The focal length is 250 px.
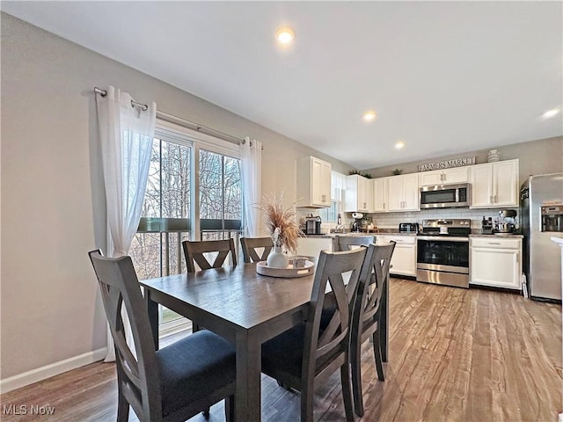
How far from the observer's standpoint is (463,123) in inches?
135

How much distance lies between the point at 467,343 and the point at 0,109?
13.5 feet

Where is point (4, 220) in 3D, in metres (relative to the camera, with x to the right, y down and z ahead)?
(-1.86, 0.06, 1.65)

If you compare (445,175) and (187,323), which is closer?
(187,323)

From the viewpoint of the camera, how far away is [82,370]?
6.16 ft

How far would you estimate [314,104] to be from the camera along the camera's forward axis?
290 centimetres

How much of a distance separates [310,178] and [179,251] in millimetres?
2322

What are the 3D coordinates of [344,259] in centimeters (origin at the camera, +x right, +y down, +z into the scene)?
(30, 23, 117)

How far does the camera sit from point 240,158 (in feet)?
10.5

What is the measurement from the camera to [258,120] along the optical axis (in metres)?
3.37

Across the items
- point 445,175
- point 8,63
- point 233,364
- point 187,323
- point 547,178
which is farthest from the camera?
point 445,175

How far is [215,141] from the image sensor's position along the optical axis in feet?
9.68

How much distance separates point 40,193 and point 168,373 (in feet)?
5.53

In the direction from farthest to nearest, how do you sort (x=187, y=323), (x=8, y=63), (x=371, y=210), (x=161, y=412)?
(x=371, y=210), (x=187, y=323), (x=8, y=63), (x=161, y=412)

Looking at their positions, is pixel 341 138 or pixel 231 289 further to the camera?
pixel 341 138

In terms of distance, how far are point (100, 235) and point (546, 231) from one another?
5.47 m

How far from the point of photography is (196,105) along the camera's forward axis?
2744 millimetres

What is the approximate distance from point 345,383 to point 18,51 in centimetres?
300

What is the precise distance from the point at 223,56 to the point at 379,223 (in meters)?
5.00

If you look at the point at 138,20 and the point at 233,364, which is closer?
the point at 233,364

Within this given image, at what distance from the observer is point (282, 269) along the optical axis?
164 centimetres

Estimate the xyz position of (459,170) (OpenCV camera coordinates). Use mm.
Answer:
(3323, -747, 4598)

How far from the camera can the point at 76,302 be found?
6.33 feet
